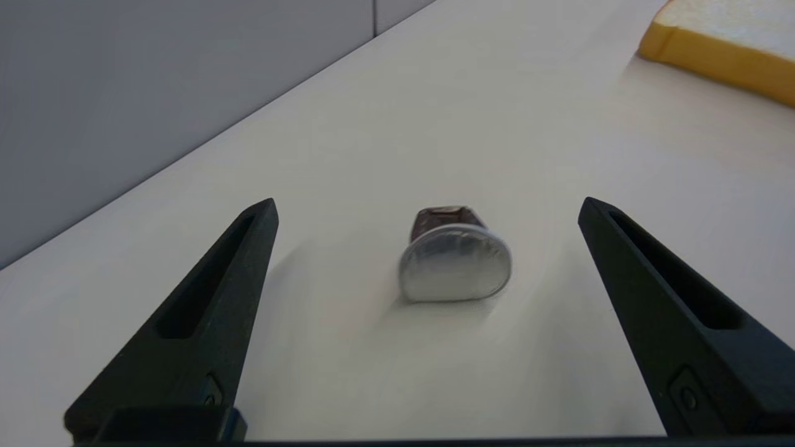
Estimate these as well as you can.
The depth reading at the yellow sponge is 20.6 cm.
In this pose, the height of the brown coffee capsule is 3.6 cm.
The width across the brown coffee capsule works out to 3.3 cm.
